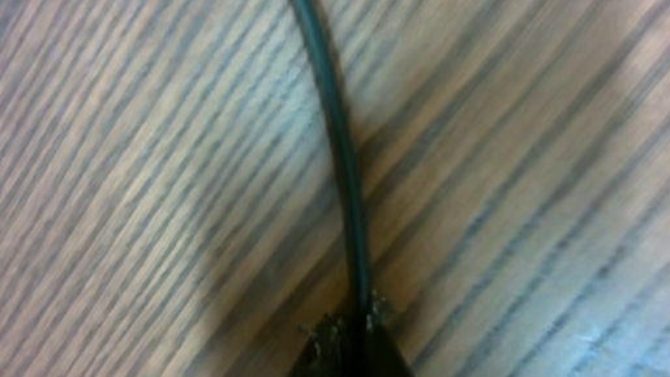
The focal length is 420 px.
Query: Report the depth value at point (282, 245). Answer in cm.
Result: The distance between the lens and point (282, 245) is 9.7cm.
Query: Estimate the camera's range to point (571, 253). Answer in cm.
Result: The range from the camera to point (571, 253) is 8.8cm.
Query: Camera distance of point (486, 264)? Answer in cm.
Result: Point (486, 264) lies at roughly 9.1cm from the camera.
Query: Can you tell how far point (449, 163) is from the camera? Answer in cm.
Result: From the lens, point (449, 163) is about 9.0cm away.
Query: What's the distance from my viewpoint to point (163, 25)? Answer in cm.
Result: The camera sees point (163, 25) at a depth of 9.5cm.
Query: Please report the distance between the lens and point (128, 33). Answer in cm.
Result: The depth of point (128, 33) is 9.6cm.
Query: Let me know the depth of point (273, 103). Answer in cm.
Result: Point (273, 103) is at a depth of 9.3cm.
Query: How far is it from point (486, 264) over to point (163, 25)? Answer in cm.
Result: The 3D distance between point (486, 264) and point (163, 25) comes to 8.8cm.
